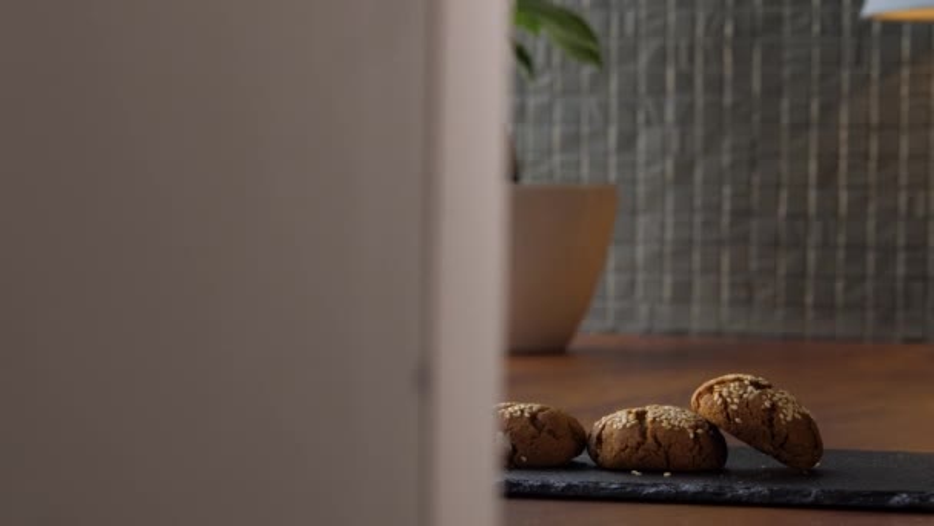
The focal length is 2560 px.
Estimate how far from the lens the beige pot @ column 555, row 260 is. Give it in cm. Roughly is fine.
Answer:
195
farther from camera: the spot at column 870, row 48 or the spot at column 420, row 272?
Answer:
spot at column 870, row 48
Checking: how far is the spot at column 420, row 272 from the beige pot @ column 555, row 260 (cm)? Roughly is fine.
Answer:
115
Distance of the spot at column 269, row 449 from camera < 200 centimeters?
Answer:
yes
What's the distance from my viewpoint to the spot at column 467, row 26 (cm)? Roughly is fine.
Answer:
81
